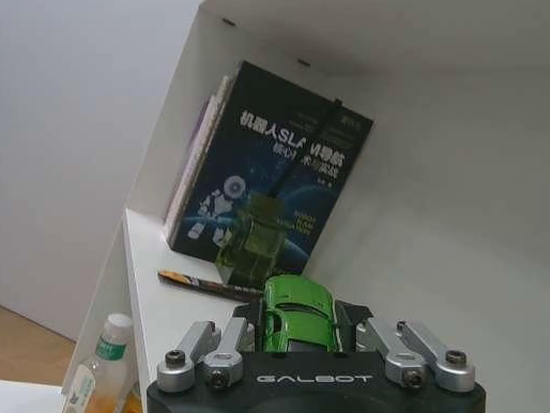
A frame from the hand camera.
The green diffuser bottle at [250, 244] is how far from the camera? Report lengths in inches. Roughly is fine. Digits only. 19
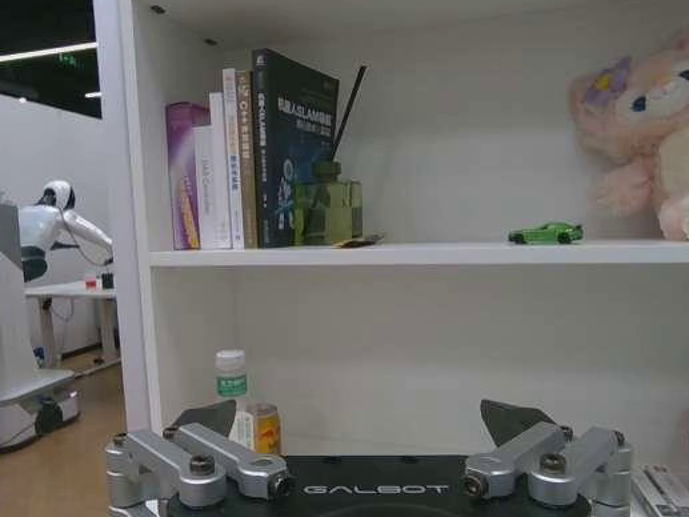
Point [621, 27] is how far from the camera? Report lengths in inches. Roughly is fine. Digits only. 29
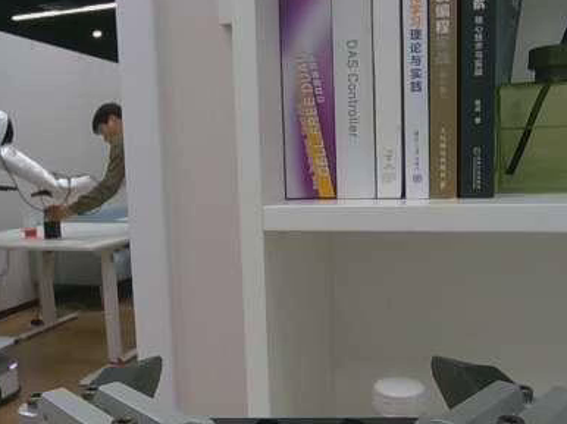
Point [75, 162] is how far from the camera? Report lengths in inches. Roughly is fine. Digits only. 200
